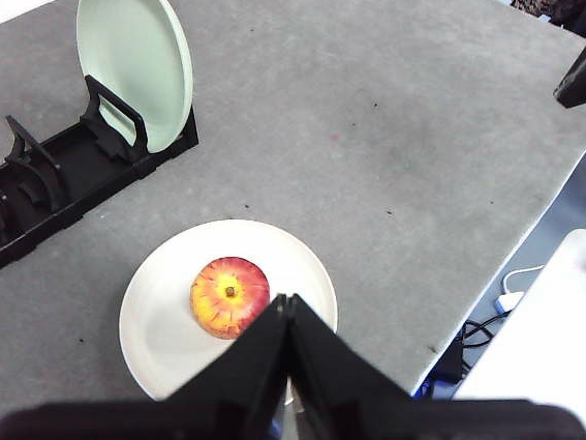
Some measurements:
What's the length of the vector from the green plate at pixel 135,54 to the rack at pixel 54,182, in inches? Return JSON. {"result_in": 6.8}
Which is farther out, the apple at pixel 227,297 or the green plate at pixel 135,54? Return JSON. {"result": "green plate"}
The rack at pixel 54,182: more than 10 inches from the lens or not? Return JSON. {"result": true}
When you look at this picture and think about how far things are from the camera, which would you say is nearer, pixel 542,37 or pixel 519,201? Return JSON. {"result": "pixel 519,201"}
